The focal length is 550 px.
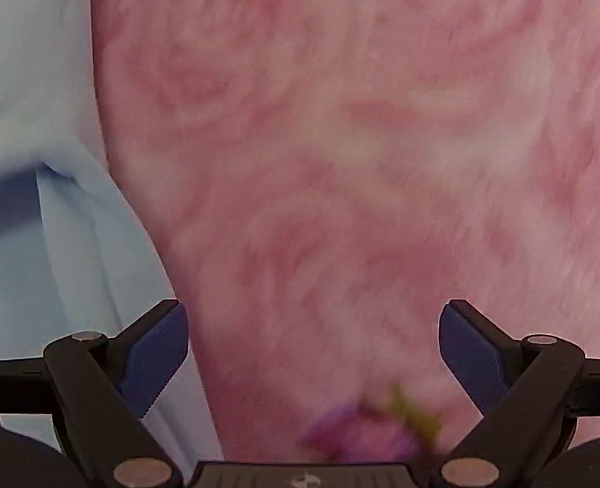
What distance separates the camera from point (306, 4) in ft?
0.667

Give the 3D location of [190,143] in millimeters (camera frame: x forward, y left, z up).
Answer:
(200, 41, 37)

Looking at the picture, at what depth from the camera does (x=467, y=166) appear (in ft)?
0.579

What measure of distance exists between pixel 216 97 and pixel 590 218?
0.142m

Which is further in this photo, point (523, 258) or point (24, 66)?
point (24, 66)

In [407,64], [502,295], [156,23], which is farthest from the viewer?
[156,23]

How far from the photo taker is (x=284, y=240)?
0.184 metres

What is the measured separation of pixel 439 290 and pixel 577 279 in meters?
0.046

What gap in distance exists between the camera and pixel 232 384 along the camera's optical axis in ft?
0.580

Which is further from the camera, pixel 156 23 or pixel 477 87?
pixel 156 23

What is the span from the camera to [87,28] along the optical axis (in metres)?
0.208

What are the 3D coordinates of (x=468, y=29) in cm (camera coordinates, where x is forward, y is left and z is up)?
(18.7, -6.3, 7.9)

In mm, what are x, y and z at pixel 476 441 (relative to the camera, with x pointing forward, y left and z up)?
(67, -23, -26)

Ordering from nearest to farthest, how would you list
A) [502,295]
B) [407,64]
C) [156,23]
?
[502,295] → [407,64] → [156,23]

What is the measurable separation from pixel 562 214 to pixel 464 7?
0.087 meters

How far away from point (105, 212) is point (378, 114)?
0.099 m

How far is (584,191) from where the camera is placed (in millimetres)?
166

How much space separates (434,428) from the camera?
16.1 centimetres

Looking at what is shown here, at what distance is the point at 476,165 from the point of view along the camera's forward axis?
0.577 ft

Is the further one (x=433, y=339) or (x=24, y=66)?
(x=24, y=66)

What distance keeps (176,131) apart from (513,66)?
12.8 centimetres

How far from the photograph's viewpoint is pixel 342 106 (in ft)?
0.624

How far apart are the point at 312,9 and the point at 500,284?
125 mm
